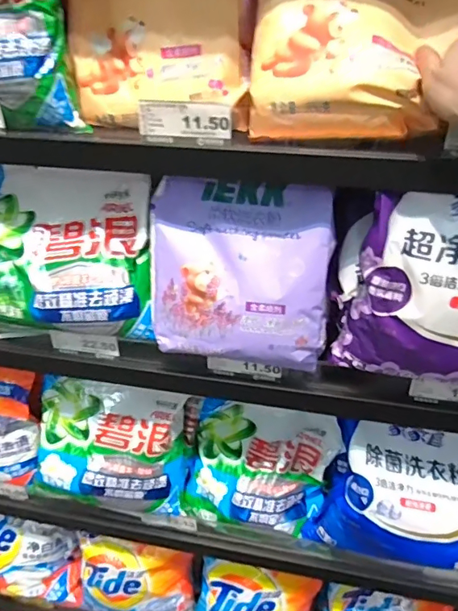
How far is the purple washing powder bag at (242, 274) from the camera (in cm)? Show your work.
Endpoints: (238, 180), (238, 358)
Physical span ≈ 19.4 cm
Span in the image = 358 - 180 = 178 px
Focal length ≈ 480 px
Depth = focal length × physical span / span in the image = 480 × 19.4 / 178 = 52.3 cm
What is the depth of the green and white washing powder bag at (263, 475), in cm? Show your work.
Endpoints: (197, 423), (342, 450)
Physical span ≈ 22.8 cm
Span in the image = √((342 - 197)² + (450 - 423)²) = 147 px
Depth = focal length × physical span / span in the image = 480 × 22.8 / 147 = 74.4 cm
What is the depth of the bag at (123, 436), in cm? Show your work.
Endpoints: (39, 433), (193, 456)
Physical span ≈ 23.6 cm
Span in the image = √((193 - 39)² + (456 - 433)²) = 156 px
Depth = focal length × physical span / span in the image = 480 × 23.6 / 156 = 72.6 cm
